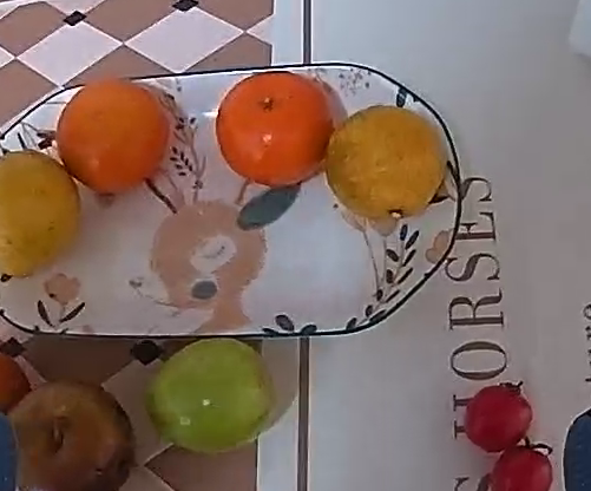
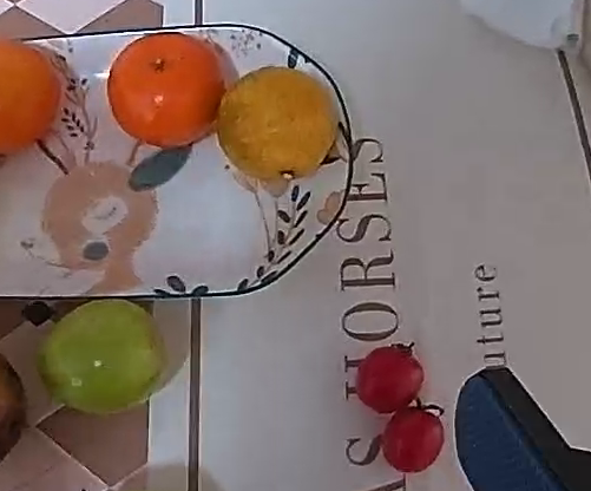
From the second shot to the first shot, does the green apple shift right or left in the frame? Right.
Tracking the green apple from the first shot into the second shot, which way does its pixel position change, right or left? Left.
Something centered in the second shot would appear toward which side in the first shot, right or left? Right.
